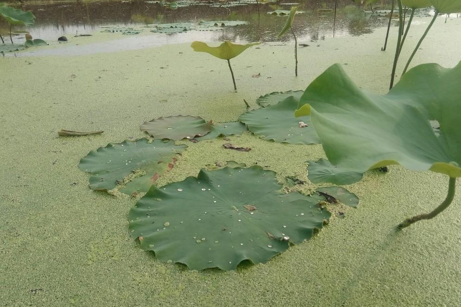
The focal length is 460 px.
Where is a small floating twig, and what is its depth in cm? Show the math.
Position in the image: (78, 133)
Endpoints: (58, 133), (103, 132)
Span in pixels = √((103 − 58)² + (133 − 132)²) = 45 px
Actual span ≈ 19.2 cm
Distance from the camera = focal length × actual span ÷ span in pixels = 460 × 19.2 ÷ 45 = 196.3 cm
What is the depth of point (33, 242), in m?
1.347
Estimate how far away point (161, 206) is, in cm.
140.8
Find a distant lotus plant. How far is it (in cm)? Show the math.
Position in the image: (224, 52)
Endpoints: (191, 45), (259, 44)
Span in pixels = √((259 − 191)² + (45 − 44)²) = 68 px
Actual span ≈ 34.0 cm
Distance from the camera = focal length × actual span ÷ span in pixels = 460 × 34.0 ÷ 68 = 230.0 cm
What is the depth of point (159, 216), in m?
1.378
